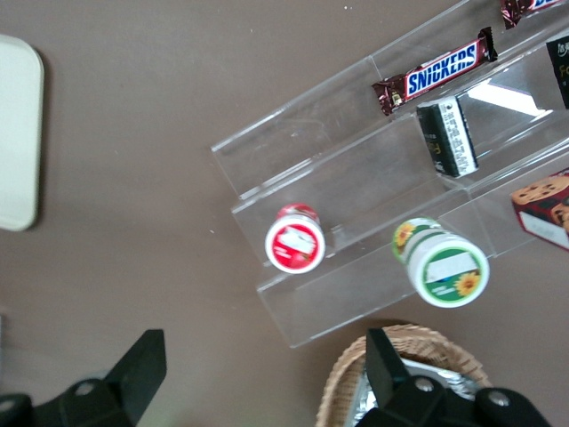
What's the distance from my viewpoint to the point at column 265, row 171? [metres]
0.480 metres.
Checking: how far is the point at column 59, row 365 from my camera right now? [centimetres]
56.8 centimetres.
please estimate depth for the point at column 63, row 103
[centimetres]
47.4 centimetres.
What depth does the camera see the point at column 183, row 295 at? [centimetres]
52.8 centimetres.
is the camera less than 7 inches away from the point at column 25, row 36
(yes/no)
No.
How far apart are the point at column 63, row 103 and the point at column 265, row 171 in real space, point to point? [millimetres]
297 millimetres.
